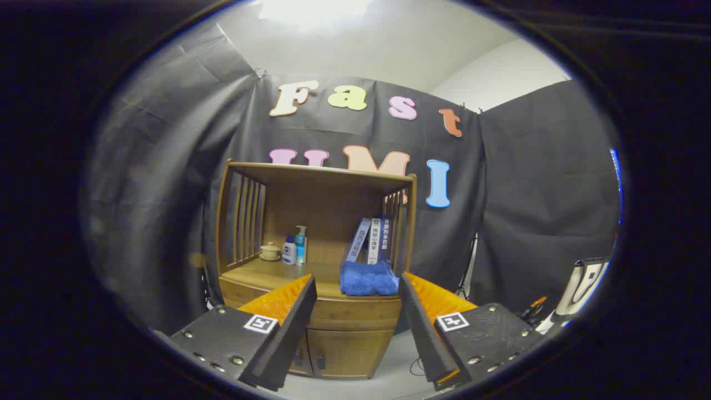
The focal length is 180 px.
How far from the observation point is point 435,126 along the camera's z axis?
1017mm

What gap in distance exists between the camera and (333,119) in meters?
0.894

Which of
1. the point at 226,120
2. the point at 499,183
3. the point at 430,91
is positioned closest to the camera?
the point at 226,120

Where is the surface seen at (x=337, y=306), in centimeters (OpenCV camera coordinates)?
(-5.9, 29.4, 40.1)

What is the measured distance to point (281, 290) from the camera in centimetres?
11.0

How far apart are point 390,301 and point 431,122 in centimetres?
117.1

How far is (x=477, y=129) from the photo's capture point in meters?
1.103

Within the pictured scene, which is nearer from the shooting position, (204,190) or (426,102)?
(204,190)

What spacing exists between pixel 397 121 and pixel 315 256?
960 mm

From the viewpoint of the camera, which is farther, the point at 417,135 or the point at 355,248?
the point at 417,135

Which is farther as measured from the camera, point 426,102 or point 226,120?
point 426,102

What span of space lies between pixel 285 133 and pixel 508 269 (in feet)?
5.130

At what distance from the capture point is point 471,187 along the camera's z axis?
0.987 m

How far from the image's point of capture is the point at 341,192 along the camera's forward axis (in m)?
0.804

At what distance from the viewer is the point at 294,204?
30.27 inches

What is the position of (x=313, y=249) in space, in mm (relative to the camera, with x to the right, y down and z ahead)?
(-206, 209, 757)

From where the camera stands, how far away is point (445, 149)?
100.4 cm

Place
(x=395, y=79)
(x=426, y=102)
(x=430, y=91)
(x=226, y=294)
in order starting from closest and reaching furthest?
(x=226, y=294), (x=426, y=102), (x=395, y=79), (x=430, y=91)

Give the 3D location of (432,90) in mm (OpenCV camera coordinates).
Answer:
(951, -1760, 1777)

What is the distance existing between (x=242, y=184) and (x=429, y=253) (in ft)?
3.123

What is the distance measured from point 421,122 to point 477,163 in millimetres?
494

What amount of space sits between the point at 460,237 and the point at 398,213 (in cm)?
66.7

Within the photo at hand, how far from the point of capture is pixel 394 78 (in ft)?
5.114
